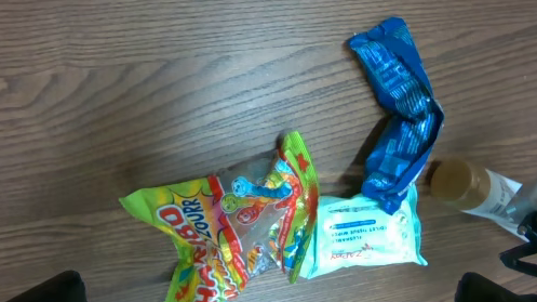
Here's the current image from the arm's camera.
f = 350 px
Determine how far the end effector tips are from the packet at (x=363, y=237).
About 25.6 centimeters.
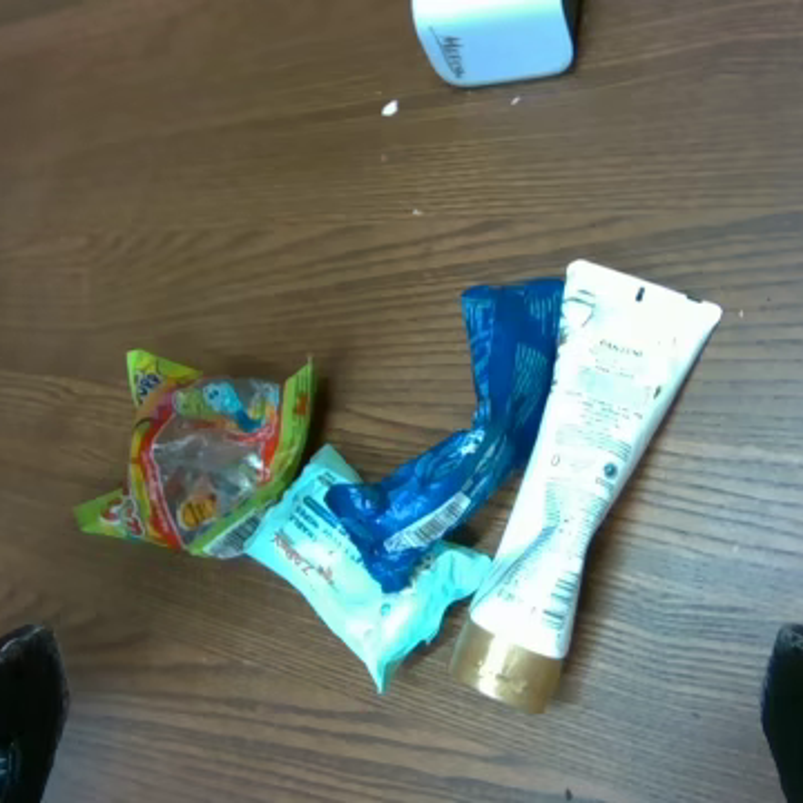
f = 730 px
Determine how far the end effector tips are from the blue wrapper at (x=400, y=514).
About 25.9 centimeters.
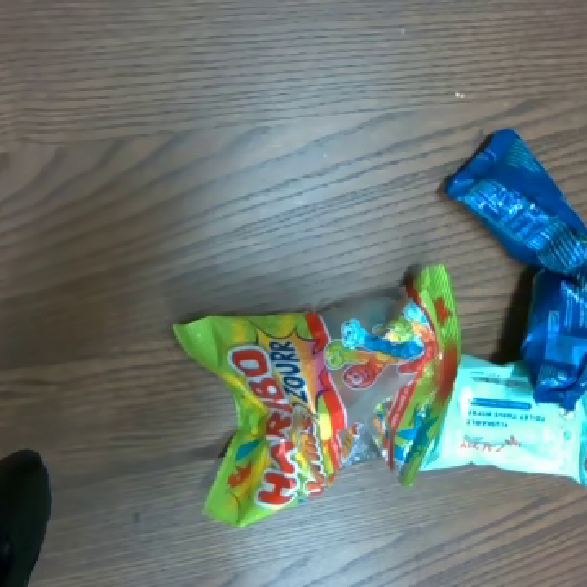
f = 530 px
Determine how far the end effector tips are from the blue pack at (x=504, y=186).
About 27.1 centimeters.
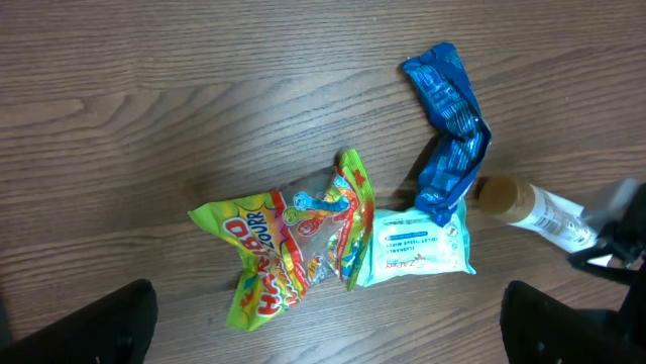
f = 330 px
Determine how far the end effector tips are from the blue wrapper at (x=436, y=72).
About 28.4 centimeters.
